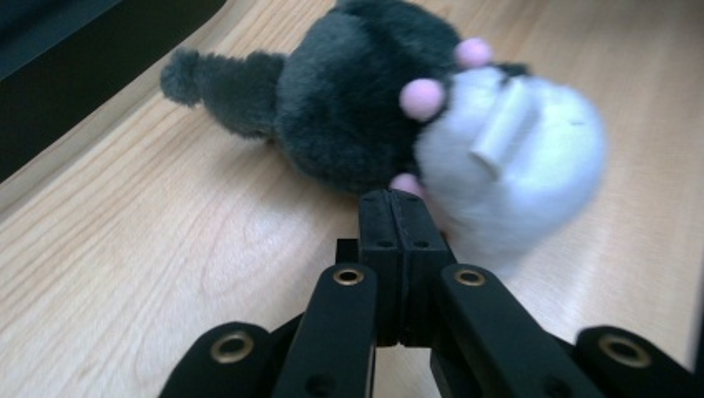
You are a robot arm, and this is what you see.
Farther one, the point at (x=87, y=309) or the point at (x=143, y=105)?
the point at (x=143, y=105)
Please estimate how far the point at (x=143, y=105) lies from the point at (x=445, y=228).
137 millimetres
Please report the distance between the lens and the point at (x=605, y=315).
115 millimetres
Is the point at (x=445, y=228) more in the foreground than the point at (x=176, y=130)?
yes
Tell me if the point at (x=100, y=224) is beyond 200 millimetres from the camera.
no
